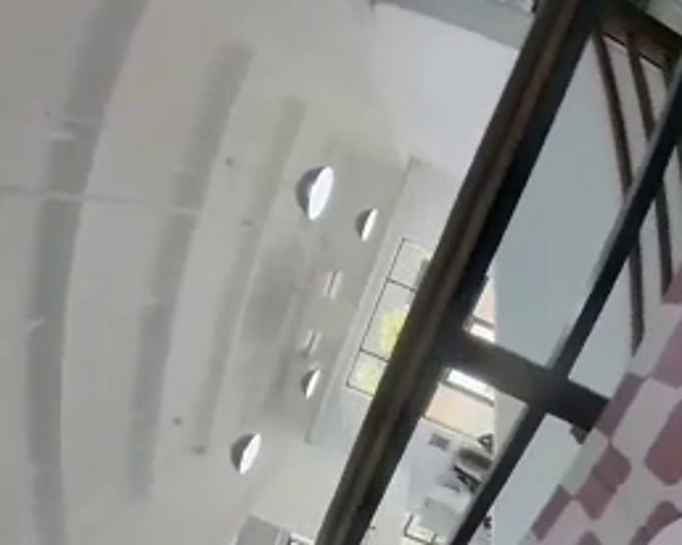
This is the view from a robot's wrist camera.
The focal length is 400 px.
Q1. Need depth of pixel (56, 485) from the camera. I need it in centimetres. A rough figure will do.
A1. Looks like 314 cm.

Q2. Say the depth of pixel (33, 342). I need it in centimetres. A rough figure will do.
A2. The depth is 298 cm.

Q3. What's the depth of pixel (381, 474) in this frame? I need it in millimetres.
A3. Close to 554 mm.

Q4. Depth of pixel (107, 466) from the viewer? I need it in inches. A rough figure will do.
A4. Pixel (107, 466) sits about 149 in away.

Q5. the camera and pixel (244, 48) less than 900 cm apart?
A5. Yes

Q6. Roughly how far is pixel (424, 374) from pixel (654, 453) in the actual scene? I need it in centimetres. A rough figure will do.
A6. Looks like 31 cm.

